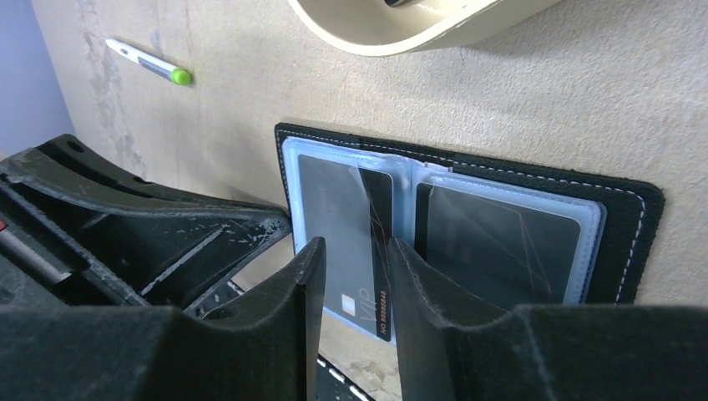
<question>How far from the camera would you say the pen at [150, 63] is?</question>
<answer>24.7 cm</answer>
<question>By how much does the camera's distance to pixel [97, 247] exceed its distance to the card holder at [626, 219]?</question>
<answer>6.6 cm</answer>
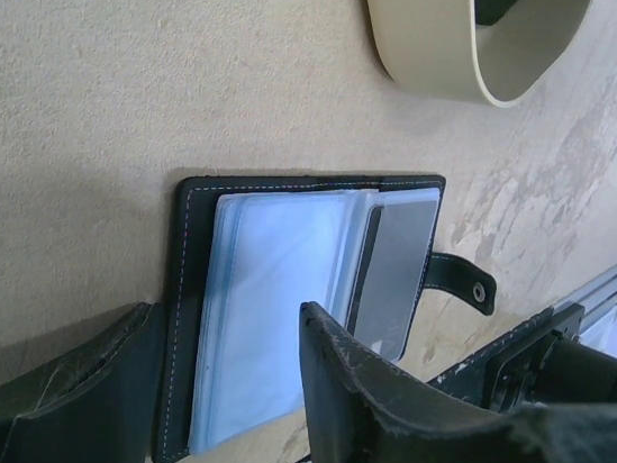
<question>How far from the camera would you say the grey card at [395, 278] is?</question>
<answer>22.9 cm</answer>
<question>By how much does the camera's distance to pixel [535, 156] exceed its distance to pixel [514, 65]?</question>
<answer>12.5 cm</answer>
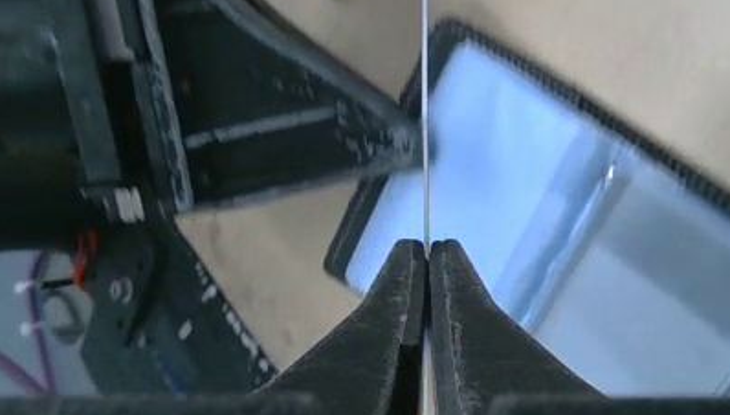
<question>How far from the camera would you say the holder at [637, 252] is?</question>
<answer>22.6 cm</answer>
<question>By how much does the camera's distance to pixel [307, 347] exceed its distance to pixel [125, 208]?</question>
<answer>11.1 cm</answer>
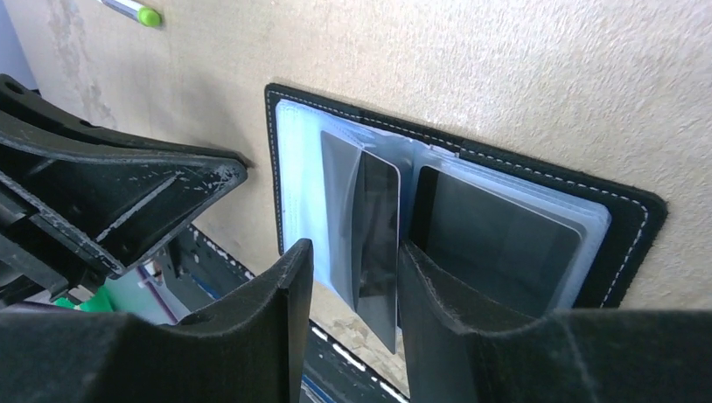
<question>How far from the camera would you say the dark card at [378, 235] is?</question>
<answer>16.0 cm</answer>
